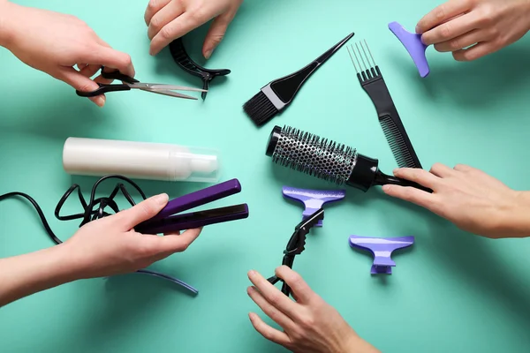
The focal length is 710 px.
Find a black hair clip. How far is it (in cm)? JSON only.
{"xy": [297, 245], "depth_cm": 88.5}
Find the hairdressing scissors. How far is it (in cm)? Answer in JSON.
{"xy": [135, 86], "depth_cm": 90.5}
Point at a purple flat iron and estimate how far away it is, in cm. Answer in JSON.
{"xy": [196, 216], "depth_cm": 85.5}
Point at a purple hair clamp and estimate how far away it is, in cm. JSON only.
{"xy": [381, 250], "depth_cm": 95.9}
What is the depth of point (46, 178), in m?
0.96
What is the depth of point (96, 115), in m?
0.97
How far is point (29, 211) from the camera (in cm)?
95.6
